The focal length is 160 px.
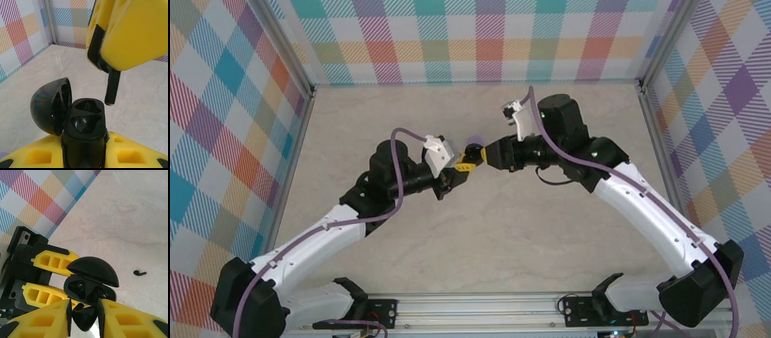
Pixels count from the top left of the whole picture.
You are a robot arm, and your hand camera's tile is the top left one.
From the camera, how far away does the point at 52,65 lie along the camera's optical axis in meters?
0.657

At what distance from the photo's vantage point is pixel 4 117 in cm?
45.9

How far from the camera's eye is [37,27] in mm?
754

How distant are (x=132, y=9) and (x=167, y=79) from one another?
539 mm

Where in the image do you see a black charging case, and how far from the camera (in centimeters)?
(82, 125), 8.0 centimeters

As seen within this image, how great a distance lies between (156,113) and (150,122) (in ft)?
0.113

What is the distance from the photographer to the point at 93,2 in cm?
67.8

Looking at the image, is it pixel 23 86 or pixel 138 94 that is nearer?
pixel 138 94

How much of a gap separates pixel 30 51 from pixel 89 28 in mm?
693

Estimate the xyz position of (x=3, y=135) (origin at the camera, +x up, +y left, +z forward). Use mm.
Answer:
(-134, 211, 412)

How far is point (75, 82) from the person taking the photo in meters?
0.559

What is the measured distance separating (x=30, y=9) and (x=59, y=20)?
0.509 feet

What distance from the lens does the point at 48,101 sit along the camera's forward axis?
68mm

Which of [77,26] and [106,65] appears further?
[77,26]

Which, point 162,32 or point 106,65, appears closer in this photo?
point 162,32

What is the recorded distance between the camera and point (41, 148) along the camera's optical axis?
67 millimetres

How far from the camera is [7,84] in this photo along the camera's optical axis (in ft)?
1.914

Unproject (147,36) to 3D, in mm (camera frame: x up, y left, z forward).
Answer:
(20, -26, 65)
